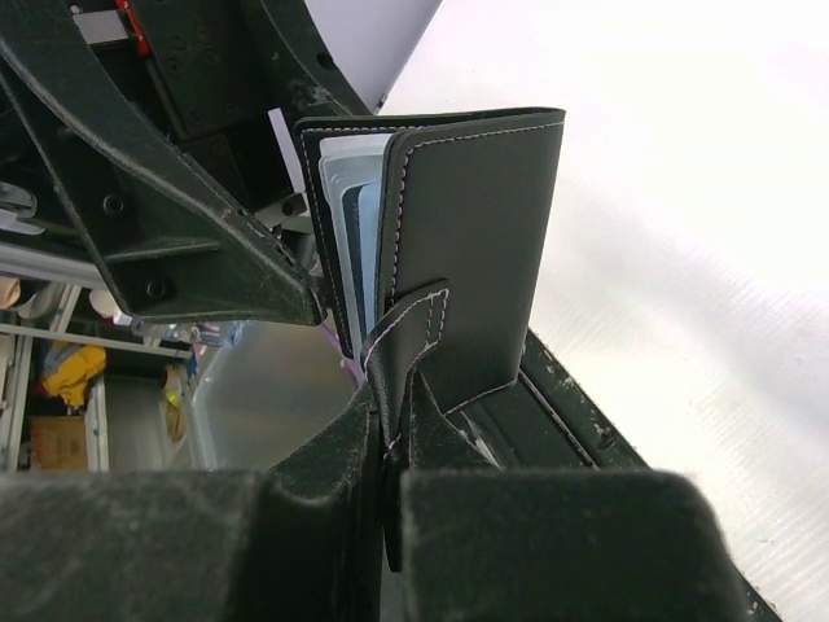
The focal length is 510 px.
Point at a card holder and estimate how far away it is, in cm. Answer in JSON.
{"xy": [468, 182], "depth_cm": 11.4}
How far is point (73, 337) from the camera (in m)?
2.236
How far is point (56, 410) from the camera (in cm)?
219.5
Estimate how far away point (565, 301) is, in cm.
41.0
